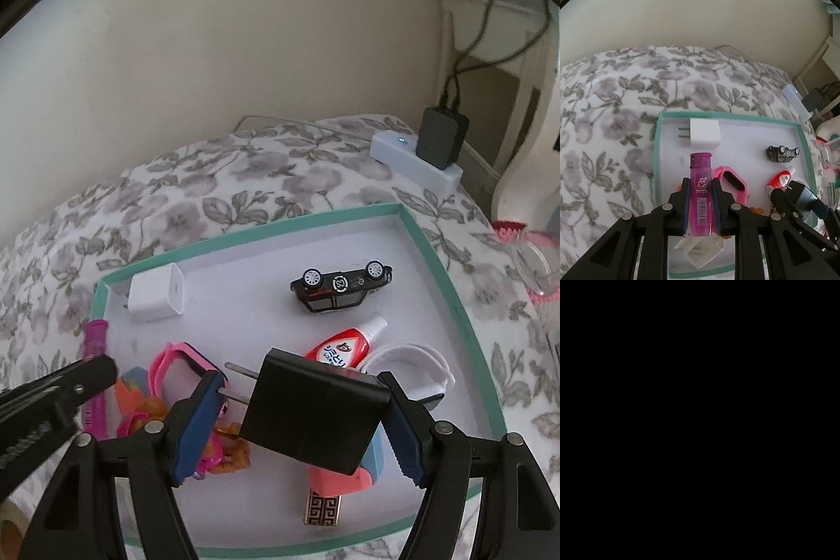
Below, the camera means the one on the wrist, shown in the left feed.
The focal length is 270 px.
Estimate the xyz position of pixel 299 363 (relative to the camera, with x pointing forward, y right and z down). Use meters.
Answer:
(0.094, 0.007, 0.031)

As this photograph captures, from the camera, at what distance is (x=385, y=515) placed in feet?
0.351

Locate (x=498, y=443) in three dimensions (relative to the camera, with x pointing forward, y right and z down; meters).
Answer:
(0.053, 0.073, 0.053)

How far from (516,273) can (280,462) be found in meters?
0.270

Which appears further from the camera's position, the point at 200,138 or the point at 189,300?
the point at 200,138

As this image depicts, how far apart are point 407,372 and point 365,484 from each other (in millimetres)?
83

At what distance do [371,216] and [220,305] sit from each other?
0.145 meters

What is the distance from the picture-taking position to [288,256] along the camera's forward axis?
222mm

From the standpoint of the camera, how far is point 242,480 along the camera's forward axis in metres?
0.133

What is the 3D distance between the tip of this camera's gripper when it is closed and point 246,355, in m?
0.065

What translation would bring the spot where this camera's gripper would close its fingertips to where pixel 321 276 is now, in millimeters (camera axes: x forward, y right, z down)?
(44, 18, -51)

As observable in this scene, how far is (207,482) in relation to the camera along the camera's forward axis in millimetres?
134

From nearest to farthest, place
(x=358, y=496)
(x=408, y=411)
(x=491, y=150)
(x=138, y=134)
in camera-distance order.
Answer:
(x=408, y=411)
(x=358, y=496)
(x=491, y=150)
(x=138, y=134)

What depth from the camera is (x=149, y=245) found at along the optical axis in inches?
10.40

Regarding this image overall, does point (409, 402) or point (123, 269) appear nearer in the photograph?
point (409, 402)

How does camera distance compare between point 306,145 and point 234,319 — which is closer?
point 234,319

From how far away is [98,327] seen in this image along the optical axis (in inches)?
5.37

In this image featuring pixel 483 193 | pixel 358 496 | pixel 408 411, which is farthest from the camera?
pixel 483 193

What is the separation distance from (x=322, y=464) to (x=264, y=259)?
169 millimetres

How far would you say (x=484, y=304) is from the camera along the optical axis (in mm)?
174

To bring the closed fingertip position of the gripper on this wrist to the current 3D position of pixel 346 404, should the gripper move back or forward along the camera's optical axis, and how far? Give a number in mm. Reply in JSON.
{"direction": "back", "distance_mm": 39}

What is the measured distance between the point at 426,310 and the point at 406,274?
3.5 centimetres

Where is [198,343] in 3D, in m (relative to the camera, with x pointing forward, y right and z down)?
(0.191, -0.063, 0.047)

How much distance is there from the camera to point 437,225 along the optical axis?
225 mm

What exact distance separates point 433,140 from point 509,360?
22.0 cm

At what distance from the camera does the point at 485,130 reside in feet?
0.825

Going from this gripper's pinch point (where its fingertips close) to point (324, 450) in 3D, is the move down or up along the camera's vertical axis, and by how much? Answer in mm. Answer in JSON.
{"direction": "down", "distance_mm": 17}
